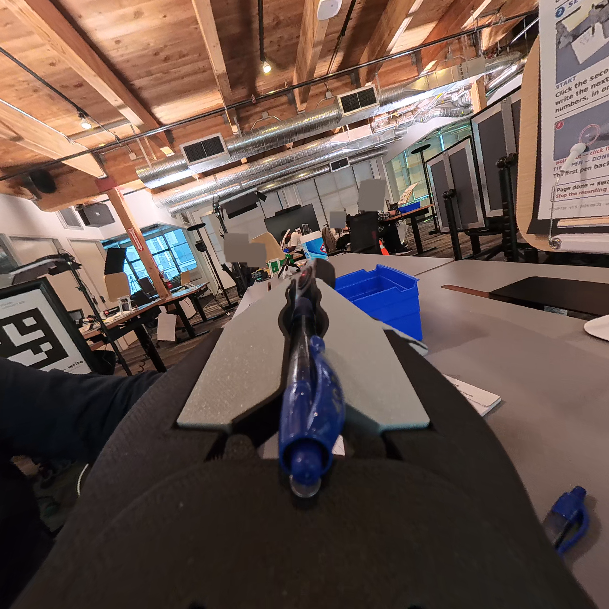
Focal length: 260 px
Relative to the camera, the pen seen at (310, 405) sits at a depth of 0.055 m.
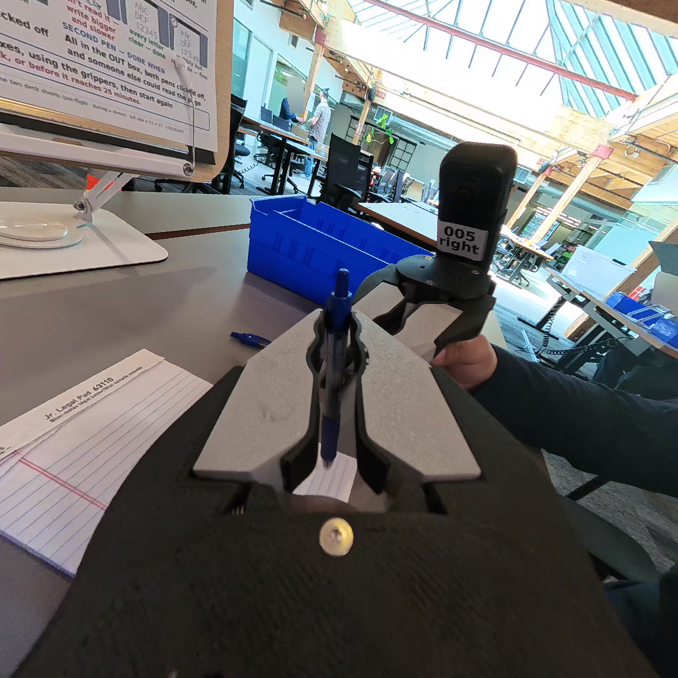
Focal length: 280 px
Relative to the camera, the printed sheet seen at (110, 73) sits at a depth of 0.235 m.
